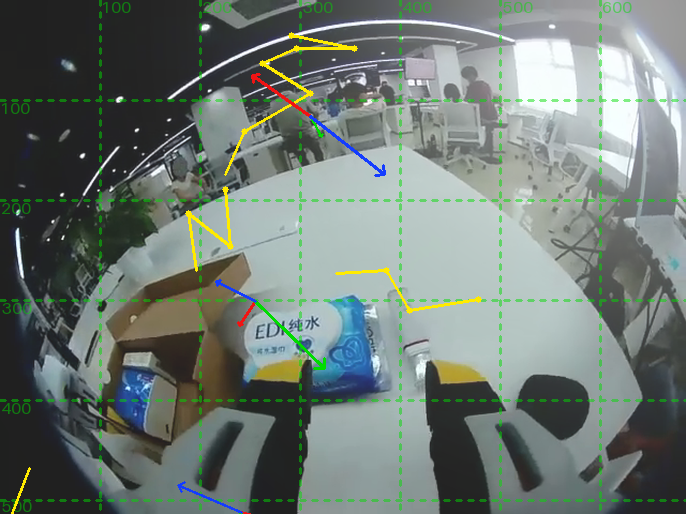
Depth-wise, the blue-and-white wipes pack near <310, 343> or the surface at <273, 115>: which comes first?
the blue-and-white wipes pack near <310, 343>
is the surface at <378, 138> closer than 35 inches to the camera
no
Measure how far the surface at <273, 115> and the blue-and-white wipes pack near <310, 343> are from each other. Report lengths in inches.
approx. 110.0 inches
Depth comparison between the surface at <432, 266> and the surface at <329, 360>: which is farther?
the surface at <432, 266>
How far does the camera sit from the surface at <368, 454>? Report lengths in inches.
approx. 6.2 inches
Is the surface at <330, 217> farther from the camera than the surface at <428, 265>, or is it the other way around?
the surface at <330, 217>
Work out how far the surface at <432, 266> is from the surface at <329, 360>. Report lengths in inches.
approx. 8.5 inches
